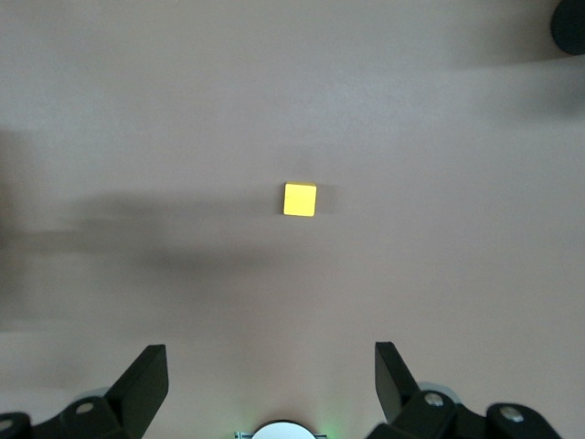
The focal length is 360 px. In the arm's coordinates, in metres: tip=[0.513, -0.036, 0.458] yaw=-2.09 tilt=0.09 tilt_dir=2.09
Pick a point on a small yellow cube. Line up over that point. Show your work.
Small yellow cube: at (299, 194)
Spot straight below the gripper: (297, 207)
Offset right in the image ≈ 0.003 m
Offset up in the image ≈ 0.021 m
Image right, in the arm's axes = (cos(yaw), sin(yaw)) = (cos(-2.09), sin(-2.09)) = (-0.496, -0.868)
Image up, in the arm's axes = (-sin(yaw), cos(yaw)) = (0.868, -0.496)
Move = offset right × image right + offset up × image up = 0.003 × (-0.496, -0.868) + 0.021 × (0.868, -0.496) = (0.017, -0.013) m
Goal = tip + move = (0.513, -0.036) + (0.017, -0.013) = (0.530, -0.049) m
Length of the move = √(0.017² + (-0.013)²) = 0.021 m
Lined up before moving (within 0.02 m)? 0.021 ≥ 0.02, so no
